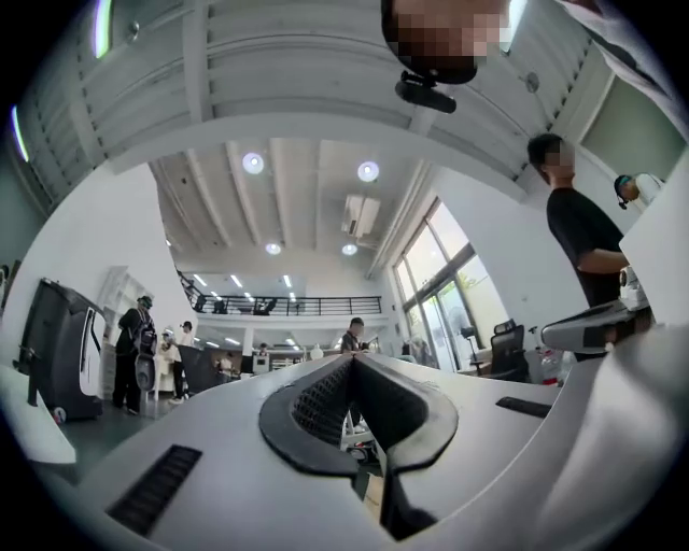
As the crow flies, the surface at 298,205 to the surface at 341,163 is 77.7 in.
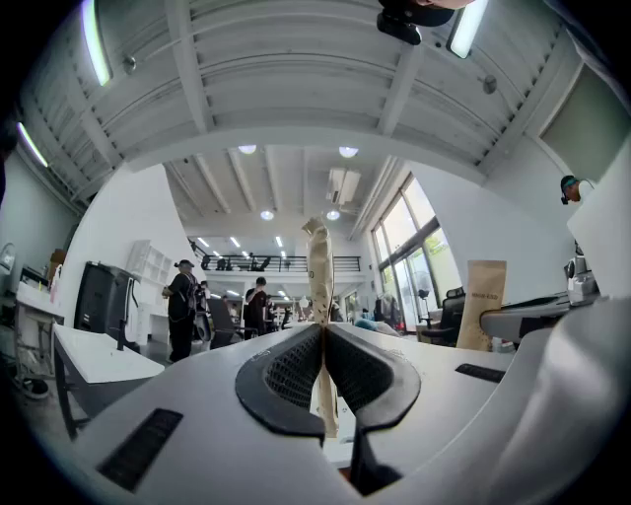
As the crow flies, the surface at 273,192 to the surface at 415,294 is 237.7 in.
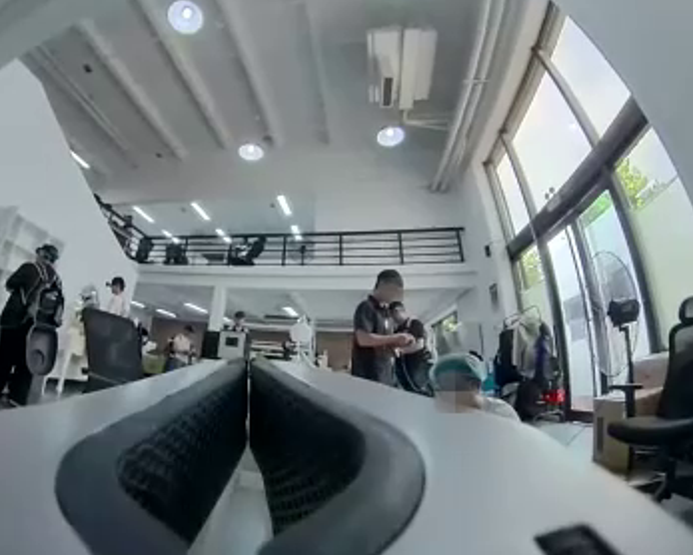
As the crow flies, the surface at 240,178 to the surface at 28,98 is 174.2 in.
